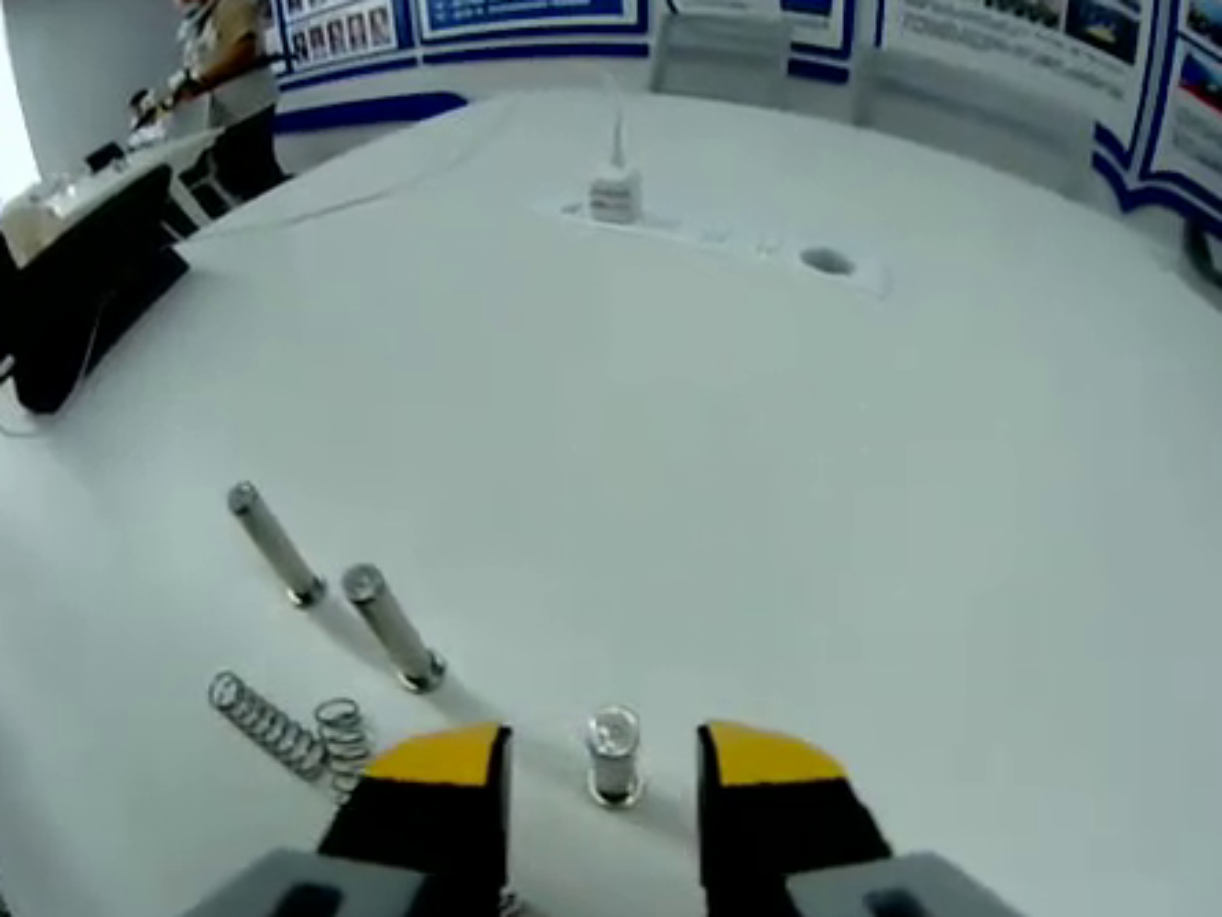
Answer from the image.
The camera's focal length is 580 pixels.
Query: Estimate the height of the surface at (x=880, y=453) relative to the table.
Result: 0.0 inches
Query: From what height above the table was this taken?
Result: 7.0 inches
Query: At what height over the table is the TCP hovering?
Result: 1.7 inches
